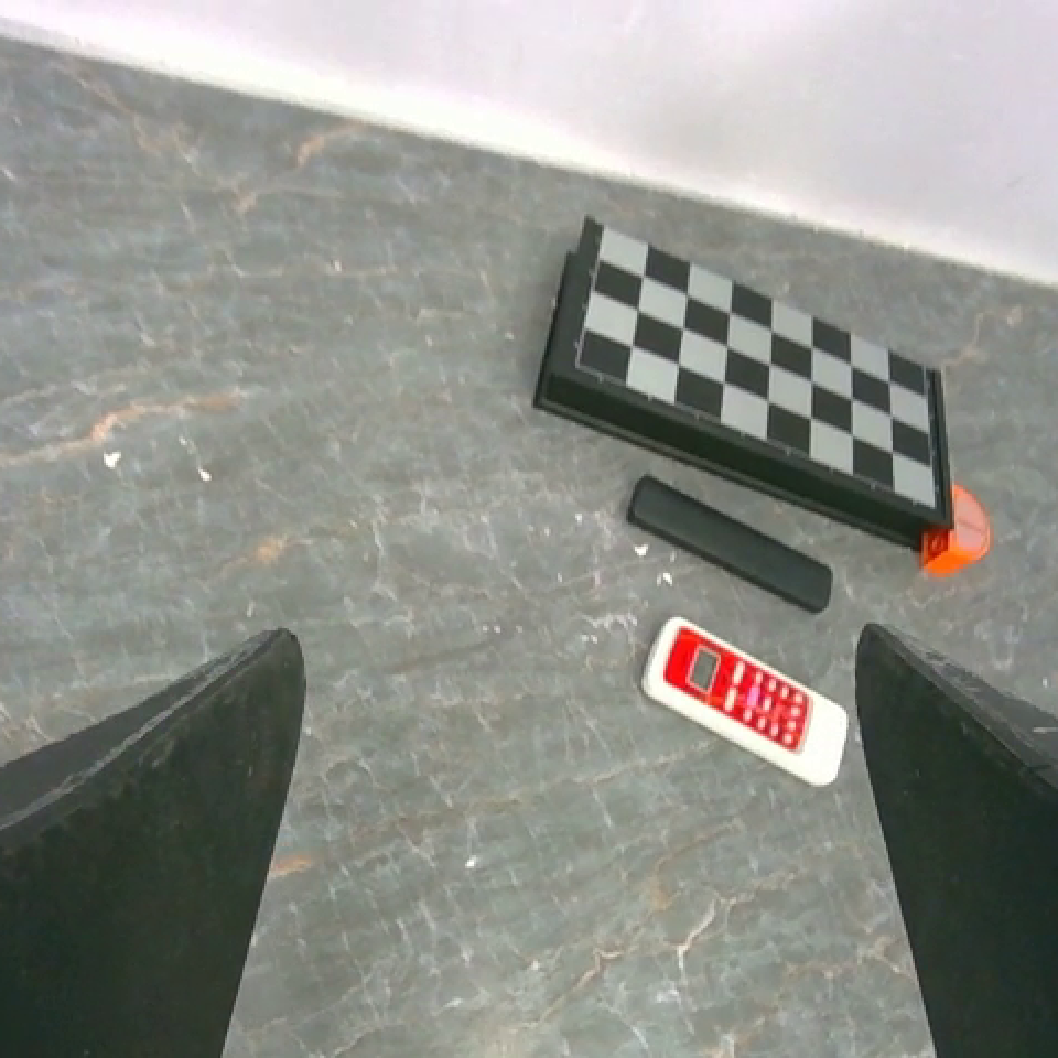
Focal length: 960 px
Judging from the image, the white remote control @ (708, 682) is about 13.6 centimeters long.
